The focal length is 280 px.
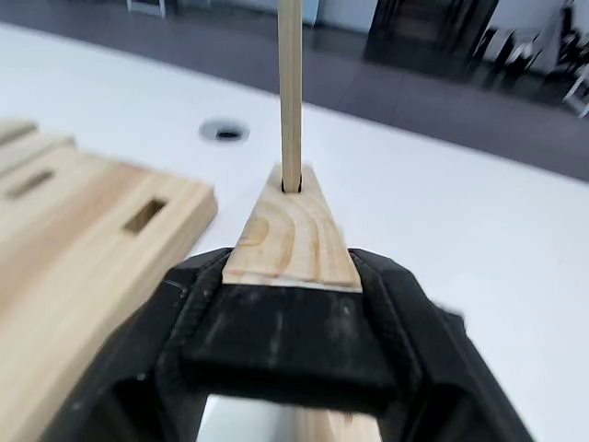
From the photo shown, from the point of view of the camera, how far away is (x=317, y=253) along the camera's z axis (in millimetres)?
78

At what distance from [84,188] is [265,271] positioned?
0.610 feet

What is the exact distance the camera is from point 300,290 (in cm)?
6.6

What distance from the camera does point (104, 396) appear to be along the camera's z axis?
47mm

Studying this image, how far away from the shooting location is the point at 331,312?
6.1cm

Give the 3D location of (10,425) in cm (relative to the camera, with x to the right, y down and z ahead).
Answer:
(-10.4, 7.0, 9.8)

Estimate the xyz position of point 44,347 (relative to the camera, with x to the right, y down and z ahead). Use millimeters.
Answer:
(-107, 48, 119)

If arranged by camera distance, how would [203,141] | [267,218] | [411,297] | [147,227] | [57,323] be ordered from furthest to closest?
[203,141] > [147,227] > [57,323] > [267,218] > [411,297]

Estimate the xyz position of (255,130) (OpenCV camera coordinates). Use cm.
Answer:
(-4.7, -13.0, 34.2)

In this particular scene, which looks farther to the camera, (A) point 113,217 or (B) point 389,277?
(A) point 113,217

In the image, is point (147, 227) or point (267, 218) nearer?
point (267, 218)

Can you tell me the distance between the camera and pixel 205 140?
309 mm

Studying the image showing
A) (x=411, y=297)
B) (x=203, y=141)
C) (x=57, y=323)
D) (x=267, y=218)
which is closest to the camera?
(x=411, y=297)

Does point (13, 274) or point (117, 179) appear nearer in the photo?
point (13, 274)

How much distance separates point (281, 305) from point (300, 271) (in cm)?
1.2

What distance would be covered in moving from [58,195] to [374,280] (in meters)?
0.211

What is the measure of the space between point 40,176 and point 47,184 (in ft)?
0.049

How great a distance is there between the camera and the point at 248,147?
311mm

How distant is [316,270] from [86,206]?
0.577ft

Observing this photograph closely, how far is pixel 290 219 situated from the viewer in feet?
0.317

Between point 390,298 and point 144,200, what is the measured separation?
0.181m

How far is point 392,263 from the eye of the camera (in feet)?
0.244

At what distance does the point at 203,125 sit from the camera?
332 millimetres
